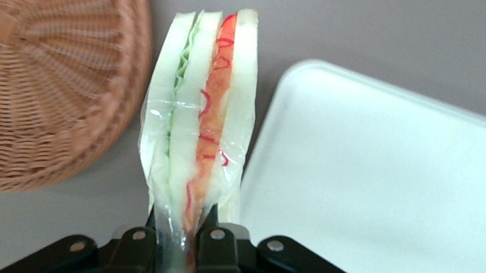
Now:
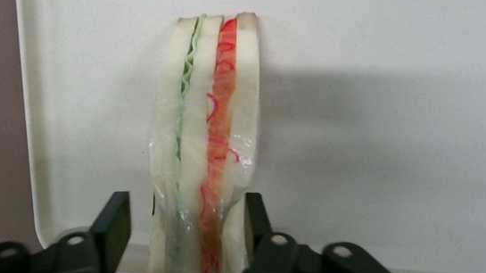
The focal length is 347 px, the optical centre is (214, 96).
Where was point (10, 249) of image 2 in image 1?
on the gripper
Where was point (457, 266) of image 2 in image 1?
out of view
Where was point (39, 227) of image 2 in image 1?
hidden
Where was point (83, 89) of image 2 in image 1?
[272, 184]
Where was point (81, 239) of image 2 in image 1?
on the gripper
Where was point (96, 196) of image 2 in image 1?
hidden
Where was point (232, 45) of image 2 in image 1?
moved
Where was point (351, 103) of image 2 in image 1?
[422, 231]
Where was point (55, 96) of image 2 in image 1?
[253, 183]
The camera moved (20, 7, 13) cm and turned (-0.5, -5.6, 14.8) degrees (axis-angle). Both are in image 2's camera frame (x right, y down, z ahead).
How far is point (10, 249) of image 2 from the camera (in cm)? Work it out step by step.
Match in image 1: it moves with the camera, so can't triangulate
Depth by eye ≈ 10.6 cm
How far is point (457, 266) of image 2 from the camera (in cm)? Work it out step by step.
Match in image 1: out of view, so can't triangulate
Depth by eye ≈ 23.0 cm
